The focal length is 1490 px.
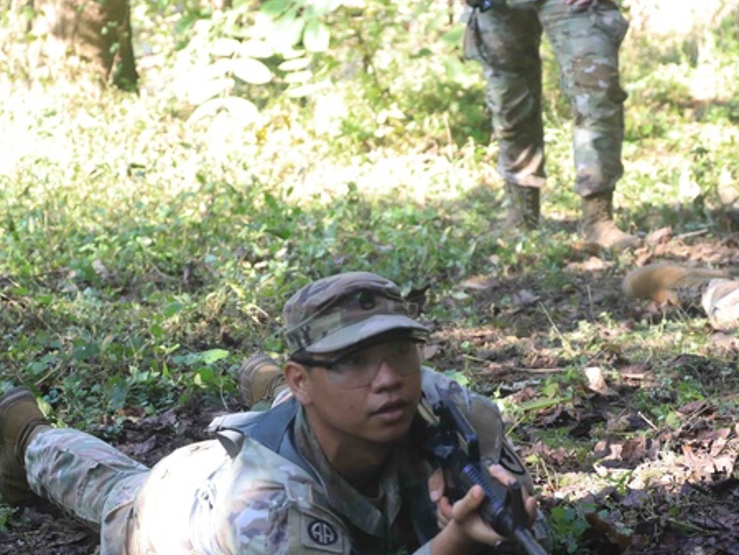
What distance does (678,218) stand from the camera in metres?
9.15

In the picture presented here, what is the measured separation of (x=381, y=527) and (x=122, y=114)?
7576 mm

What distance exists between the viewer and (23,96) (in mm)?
11418

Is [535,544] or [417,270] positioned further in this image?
[417,270]

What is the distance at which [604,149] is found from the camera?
28.1 feet

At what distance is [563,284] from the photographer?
7.87 m

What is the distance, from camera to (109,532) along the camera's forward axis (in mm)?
4733

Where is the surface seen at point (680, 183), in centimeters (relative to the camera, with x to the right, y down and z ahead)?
(204, -61, 993)

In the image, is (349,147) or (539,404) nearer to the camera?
(539,404)

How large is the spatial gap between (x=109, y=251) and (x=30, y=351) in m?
1.48

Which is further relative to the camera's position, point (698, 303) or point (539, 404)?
point (698, 303)

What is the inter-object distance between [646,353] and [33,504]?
109 inches

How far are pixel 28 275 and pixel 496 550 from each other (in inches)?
174

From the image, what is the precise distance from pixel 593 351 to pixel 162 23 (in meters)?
7.23

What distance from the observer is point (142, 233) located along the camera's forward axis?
8.43 metres

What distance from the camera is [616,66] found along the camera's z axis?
8482 mm

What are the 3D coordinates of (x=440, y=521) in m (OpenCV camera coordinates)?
(0.19, 0.64, 3.87)

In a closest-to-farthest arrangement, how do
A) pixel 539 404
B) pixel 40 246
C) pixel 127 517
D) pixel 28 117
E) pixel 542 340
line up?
pixel 127 517, pixel 539 404, pixel 542 340, pixel 40 246, pixel 28 117

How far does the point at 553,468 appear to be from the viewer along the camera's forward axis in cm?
534

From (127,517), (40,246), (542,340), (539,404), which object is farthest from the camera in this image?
(40,246)

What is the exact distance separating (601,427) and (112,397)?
6.81ft

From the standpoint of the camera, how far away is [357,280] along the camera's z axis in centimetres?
408

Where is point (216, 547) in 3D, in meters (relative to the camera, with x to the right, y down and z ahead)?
(-0.44, 0.77, 4.21)
